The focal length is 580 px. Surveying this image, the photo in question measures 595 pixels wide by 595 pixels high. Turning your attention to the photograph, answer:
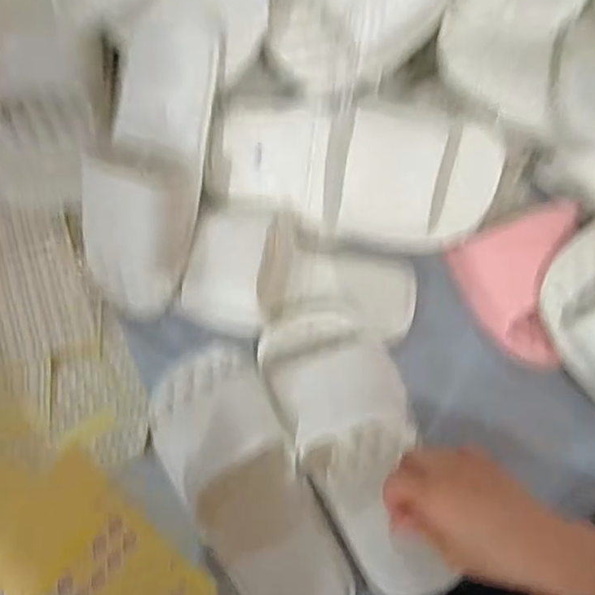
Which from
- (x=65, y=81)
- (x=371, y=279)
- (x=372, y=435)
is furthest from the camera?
(x=65, y=81)

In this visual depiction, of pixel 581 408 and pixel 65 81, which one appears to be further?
pixel 65 81

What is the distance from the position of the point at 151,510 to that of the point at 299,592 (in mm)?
130

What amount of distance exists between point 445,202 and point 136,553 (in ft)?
1.147

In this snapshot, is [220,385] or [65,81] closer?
[220,385]

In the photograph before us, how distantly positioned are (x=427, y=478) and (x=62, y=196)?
39.8 cm

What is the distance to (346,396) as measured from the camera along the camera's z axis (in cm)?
45.7

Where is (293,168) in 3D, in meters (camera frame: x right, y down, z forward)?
(-0.003, -0.100, 0.499)

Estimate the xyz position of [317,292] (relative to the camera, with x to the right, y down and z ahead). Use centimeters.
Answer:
(1.7, -0.1, 49.1)

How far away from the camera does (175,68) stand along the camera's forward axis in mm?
488

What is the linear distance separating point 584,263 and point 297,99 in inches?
10.21

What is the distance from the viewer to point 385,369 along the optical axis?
46.9 cm

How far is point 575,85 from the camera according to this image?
455 mm

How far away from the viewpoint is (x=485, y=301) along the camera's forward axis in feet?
1.596

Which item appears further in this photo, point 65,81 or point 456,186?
point 65,81

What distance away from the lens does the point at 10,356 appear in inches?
19.01

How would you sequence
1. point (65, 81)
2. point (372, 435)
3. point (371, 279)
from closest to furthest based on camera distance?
point (372, 435) < point (371, 279) < point (65, 81)

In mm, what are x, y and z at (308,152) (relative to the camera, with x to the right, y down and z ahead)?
(9, -111, 494)

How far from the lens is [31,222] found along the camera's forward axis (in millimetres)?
538

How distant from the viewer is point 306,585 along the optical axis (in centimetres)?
40.0

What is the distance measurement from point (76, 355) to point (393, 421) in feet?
0.889

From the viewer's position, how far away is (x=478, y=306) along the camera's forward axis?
0.488 metres

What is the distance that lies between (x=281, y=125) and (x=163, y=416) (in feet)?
0.815
